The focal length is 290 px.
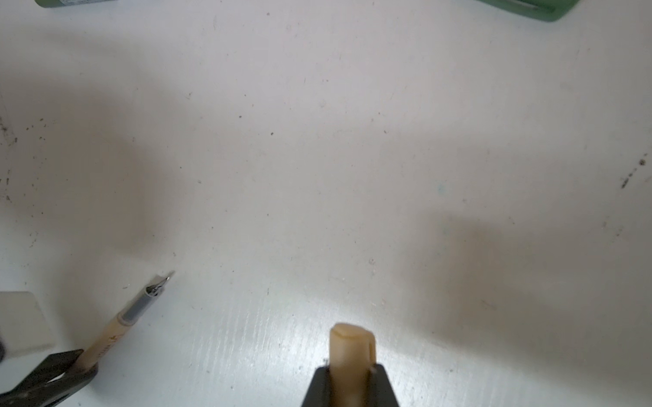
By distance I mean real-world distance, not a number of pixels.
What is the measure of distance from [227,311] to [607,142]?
207 mm

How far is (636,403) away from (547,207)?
3.21 inches

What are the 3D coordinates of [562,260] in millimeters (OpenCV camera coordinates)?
(104, 23, 118)

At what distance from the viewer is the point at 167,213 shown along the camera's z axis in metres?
0.20

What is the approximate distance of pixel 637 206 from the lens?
0.11 meters

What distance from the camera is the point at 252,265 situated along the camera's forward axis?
0.569 feet

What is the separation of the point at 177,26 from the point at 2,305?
0.563 ft

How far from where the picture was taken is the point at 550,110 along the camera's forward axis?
12.4 cm

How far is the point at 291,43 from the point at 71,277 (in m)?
0.23

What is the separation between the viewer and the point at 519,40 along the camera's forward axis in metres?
0.13

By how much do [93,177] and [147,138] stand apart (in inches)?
2.21

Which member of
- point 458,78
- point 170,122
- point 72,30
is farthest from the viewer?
point 72,30

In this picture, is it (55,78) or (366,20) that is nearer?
(366,20)

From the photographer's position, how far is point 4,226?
0.26 metres

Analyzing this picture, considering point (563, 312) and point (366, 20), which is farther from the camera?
point (366, 20)

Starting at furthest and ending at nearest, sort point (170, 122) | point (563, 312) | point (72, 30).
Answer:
point (72, 30), point (170, 122), point (563, 312)

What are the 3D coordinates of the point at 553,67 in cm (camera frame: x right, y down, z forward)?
(10.2, -5.7, 12.5)

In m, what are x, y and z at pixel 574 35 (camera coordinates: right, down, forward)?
(0.110, -0.070, 0.123)

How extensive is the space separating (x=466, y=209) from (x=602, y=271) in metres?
0.06

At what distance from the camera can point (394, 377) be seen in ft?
0.46

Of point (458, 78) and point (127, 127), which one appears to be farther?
point (127, 127)

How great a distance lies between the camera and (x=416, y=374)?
0.449 ft

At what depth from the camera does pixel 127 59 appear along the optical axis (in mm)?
222
